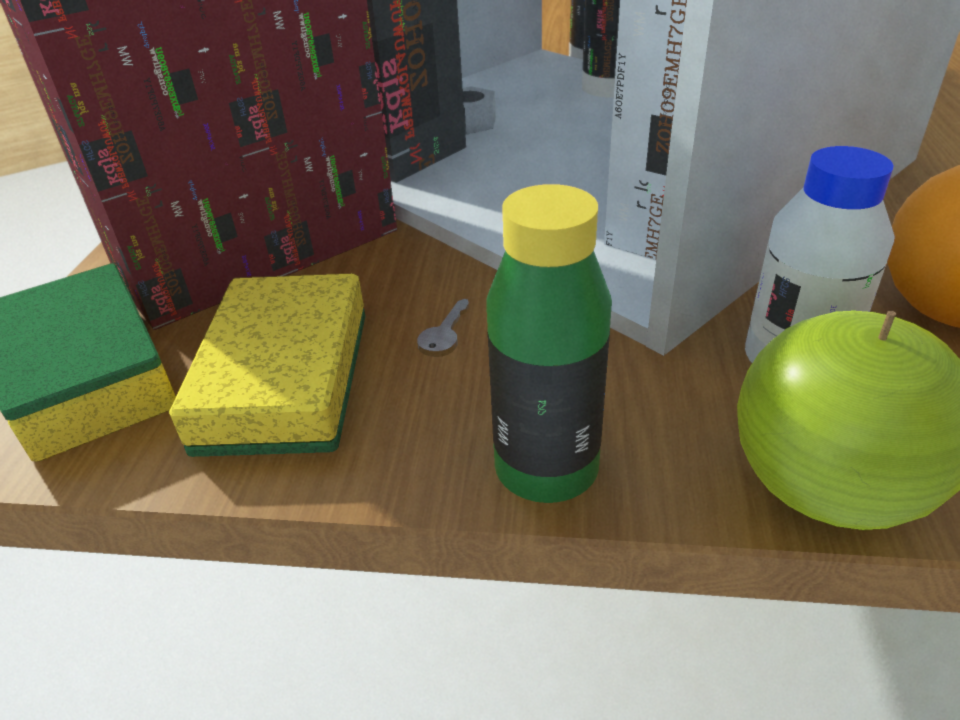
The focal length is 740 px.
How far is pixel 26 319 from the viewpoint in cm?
35.1

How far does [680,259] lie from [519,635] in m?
0.926

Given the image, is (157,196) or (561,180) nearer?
(157,196)

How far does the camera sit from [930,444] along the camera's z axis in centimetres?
22.9

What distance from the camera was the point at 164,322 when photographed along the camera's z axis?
1.293 ft

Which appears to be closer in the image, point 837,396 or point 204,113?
point 837,396

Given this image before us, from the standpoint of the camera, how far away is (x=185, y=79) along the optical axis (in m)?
0.343

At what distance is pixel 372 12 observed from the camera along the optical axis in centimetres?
42.5

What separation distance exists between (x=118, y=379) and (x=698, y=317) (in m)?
0.269

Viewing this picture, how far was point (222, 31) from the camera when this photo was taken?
1.125 ft

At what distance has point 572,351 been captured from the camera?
0.800 feet

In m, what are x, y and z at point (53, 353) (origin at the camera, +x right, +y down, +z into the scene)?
(-0.189, -0.003, 0.329)

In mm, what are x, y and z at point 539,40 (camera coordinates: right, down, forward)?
(55, -298, 693)

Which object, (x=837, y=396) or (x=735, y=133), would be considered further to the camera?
(x=735, y=133)

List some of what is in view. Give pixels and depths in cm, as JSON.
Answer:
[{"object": "key", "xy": [442, 334], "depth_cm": 37.2}, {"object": "sponge", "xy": [273, 368], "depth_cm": 32.1}]

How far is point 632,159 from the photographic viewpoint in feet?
1.241

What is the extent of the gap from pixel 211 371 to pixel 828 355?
0.798 ft

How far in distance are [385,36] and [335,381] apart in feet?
0.768
